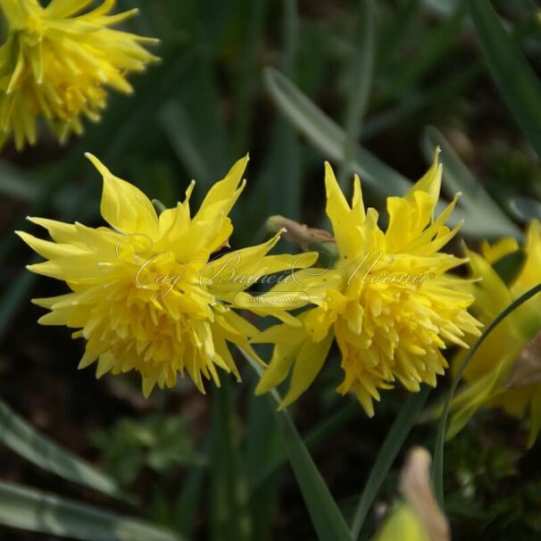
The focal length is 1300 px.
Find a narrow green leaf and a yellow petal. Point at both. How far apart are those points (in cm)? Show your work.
Narrow green leaf: at (330, 136), depth ≈ 32.1 cm
Yellow petal: at (125, 204), depth ≈ 23.0 cm
Offset in the image plane ≈ 4.6 cm
Depth offset = 32.1 - 23.0 = 9.1 cm
Distance = √(offset in the image plane² + depth offset²) = √(4.6² + 9.1²) = 10.2 cm
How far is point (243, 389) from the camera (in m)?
0.360
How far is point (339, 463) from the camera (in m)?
0.343
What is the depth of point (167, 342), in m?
0.229
